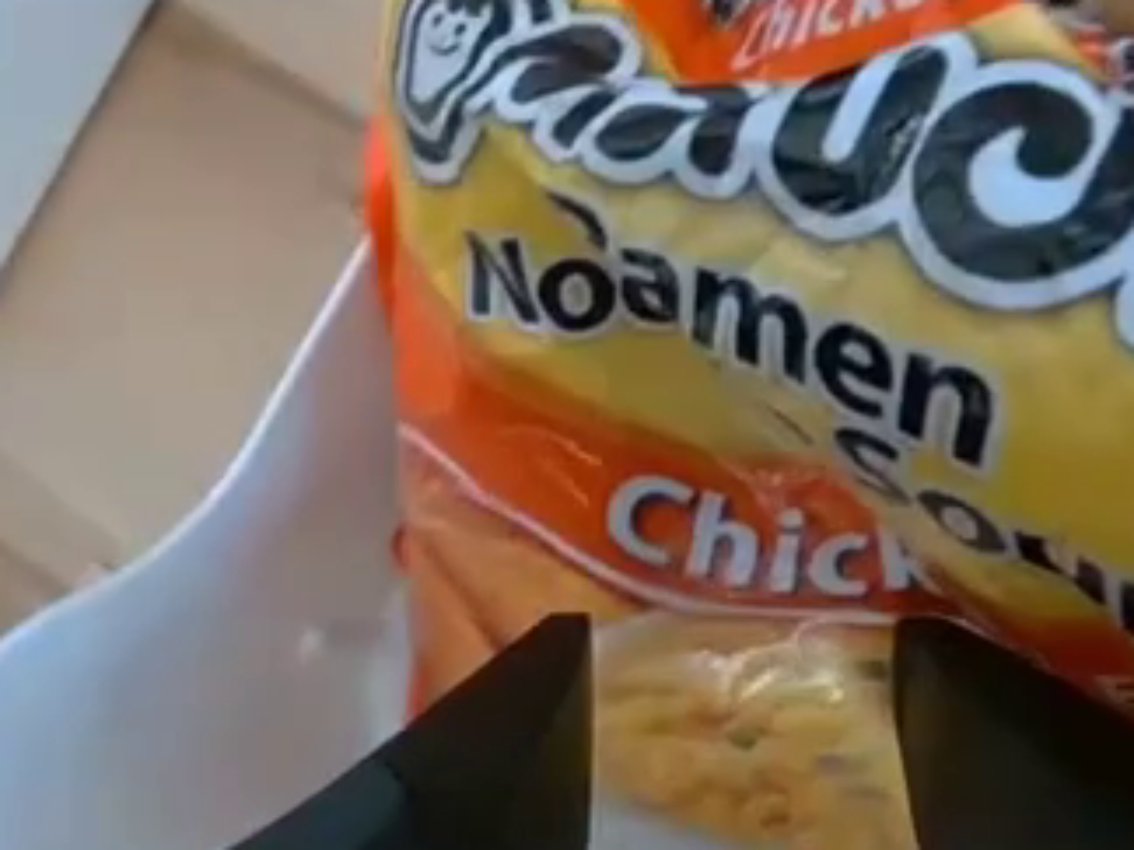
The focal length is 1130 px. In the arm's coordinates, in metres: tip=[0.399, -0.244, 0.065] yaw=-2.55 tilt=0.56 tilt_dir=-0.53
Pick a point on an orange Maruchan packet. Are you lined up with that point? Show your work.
Orange Maruchan packet: at (915, 501)
Going straight down, the gripper lands at: (749, 664)
Gap right in the picture: about 0.017 m
Gap up in the picture: about 0.013 m
Picture right, in the arm's axes = (cos(yaw), sin(yaw)) = (cos(-2.55), sin(-2.55)) = (-0.830, -0.558)
Picture up, in the arm's axes = (-sin(yaw), cos(yaw)) = (0.558, -0.830)
Move = gap right * picture right + gap up * picture up = 0.017 * (-0.830, -0.558) + 0.013 * (0.558, -0.830) = (-0.007, -0.020) m
New position = tip + move = (0.399, -0.244) + (-0.007, -0.020) = (0.392, -0.264) m
Length of the move = sqrt((-0.007)^2 + (-0.020)^2) = 0.021 m
Lined up (within 0.02 m)? 0.021 >= 0.02, so no
